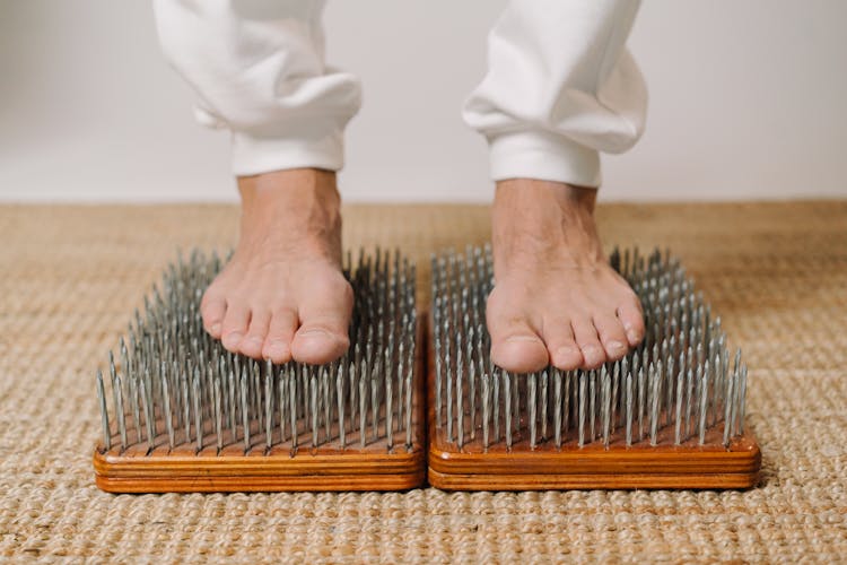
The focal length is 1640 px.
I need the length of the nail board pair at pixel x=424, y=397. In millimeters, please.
387 millimeters
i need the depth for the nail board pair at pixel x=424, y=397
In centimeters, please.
104.4 centimeters
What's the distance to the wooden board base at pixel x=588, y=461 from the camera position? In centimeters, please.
95.8 centimeters
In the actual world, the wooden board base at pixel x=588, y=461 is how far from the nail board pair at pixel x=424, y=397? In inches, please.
5.2 inches
